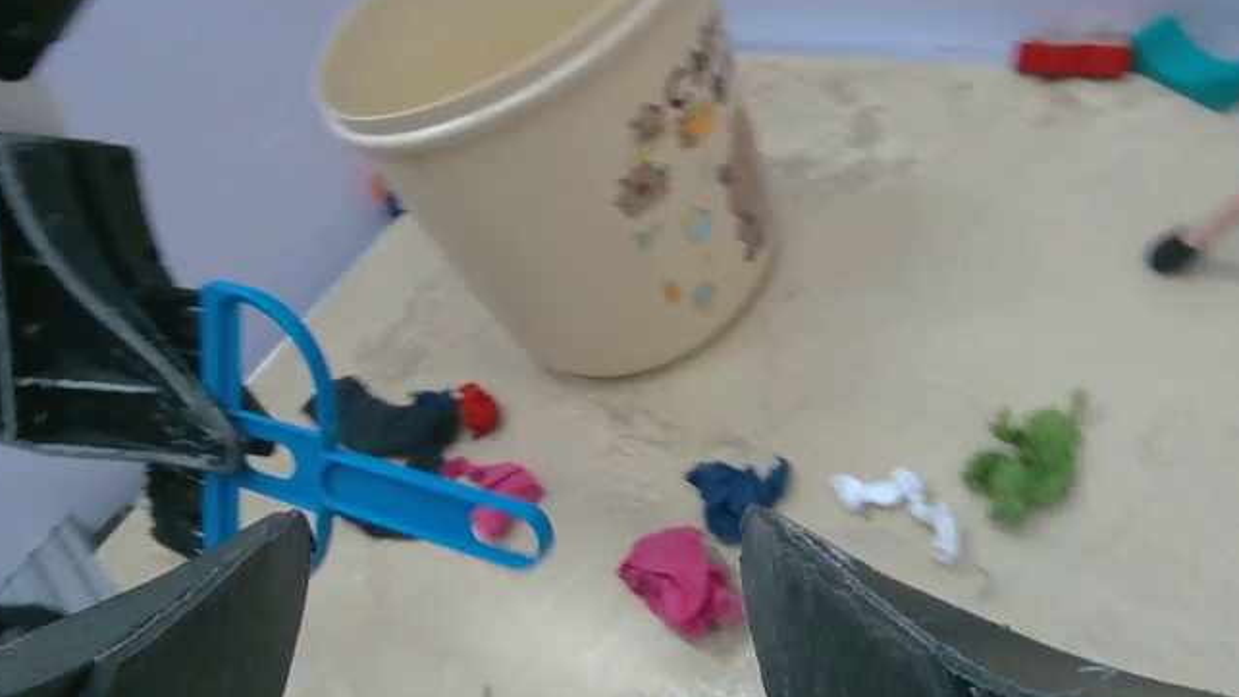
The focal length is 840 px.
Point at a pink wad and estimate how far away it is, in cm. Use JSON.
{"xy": [671, 572], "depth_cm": 43.6}
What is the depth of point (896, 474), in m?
0.44
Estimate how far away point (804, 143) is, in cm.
63.7
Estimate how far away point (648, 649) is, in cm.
46.0
